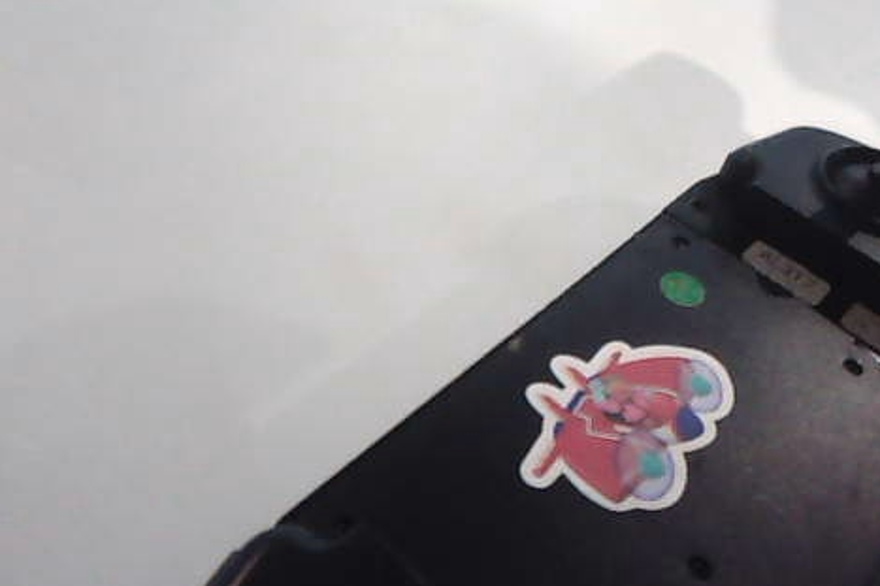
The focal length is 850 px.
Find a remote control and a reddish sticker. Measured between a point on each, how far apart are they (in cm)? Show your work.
Remote control: pixel (615, 553), depth ≈ 14.5 cm
Reddish sticker: pixel (628, 411), depth ≈ 16.4 cm
Gap across the image ≈ 2.2 cm
Depth gap = 16.4 − 14.5 = 1.9 cm
Distance = √(gap across the image² + depth gap²) = √(2.2² + 1.9²) = 2.9 cm
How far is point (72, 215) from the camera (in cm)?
19.3
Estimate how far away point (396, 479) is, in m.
0.144
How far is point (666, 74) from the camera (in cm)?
28.4
